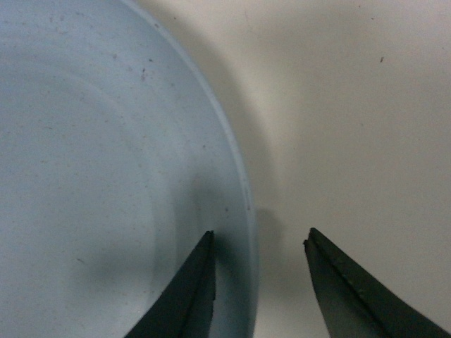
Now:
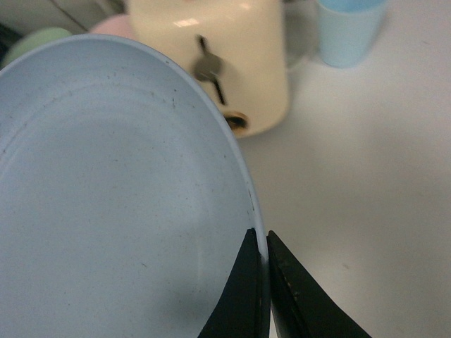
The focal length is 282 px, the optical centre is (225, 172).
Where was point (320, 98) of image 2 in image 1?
out of view
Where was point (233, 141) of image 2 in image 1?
moved
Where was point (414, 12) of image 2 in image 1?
out of view
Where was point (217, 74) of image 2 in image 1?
out of view
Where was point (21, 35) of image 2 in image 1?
out of view
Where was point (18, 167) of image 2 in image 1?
out of view
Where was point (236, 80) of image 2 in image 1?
out of view
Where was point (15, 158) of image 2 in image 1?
out of view
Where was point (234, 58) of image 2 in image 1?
out of view
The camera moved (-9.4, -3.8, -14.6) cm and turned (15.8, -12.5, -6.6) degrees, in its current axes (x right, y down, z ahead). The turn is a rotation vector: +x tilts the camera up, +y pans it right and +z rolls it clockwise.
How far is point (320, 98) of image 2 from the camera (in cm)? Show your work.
Same point in image 1: out of view, so can't triangulate
Estimated depth ≈ 33.4 cm
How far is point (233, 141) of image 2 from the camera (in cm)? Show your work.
Same point in image 1: it moved, so can't triangulate
Estimated depth ≈ 10.0 cm
